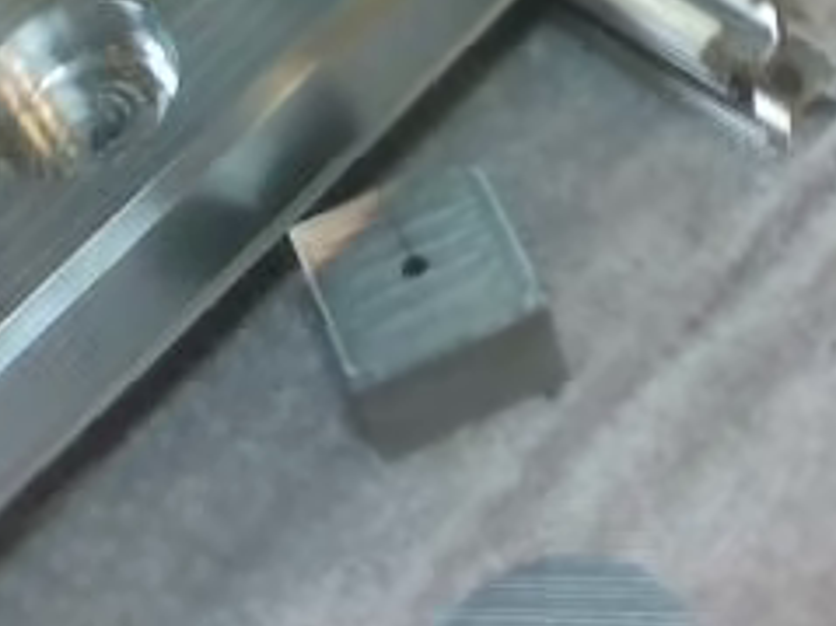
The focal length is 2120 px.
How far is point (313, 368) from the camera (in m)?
0.425
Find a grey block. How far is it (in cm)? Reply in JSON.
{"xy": [421, 278], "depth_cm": 39.7}
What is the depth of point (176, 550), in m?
0.410
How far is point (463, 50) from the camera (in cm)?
43.4
